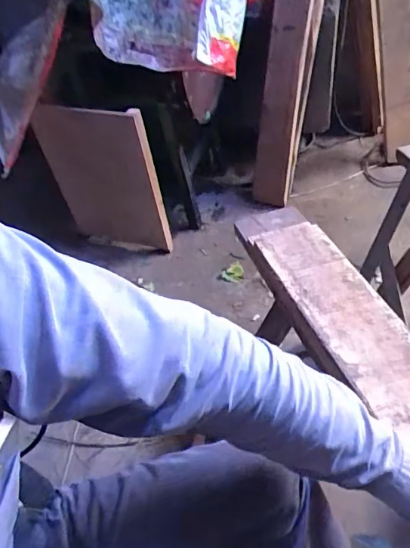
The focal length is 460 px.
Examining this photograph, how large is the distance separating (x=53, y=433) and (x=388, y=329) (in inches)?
32.77

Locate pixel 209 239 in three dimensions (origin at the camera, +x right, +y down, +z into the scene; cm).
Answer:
(1.6, -11.8, 161.2)

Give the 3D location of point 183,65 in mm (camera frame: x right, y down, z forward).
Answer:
(-55, -528, 1183)

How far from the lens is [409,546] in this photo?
842 millimetres

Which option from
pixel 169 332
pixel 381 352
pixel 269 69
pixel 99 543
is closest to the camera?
pixel 169 332

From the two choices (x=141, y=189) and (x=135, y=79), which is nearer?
(x=135, y=79)

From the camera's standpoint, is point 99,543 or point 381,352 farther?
point 381,352

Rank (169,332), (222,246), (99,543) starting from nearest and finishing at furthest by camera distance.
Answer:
(169,332), (99,543), (222,246)

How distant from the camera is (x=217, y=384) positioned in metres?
0.361

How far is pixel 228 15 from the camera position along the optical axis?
1.054m

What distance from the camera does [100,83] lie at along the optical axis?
1.243 metres

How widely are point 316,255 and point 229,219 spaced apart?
998 mm

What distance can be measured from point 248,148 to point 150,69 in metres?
0.569

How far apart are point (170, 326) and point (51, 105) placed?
116.1 cm

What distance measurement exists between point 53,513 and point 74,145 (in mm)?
1103

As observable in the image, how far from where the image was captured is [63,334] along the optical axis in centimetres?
30.9

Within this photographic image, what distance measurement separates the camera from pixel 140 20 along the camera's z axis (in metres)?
1.237

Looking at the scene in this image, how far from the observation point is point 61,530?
510 mm

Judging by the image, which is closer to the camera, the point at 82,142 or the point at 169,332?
the point at 169,332

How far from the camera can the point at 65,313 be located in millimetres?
310

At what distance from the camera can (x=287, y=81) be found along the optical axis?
4.468 feet

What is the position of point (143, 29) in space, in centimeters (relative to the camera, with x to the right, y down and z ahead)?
(-15.8, -63.3, 121.3)

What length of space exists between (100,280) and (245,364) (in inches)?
5.22
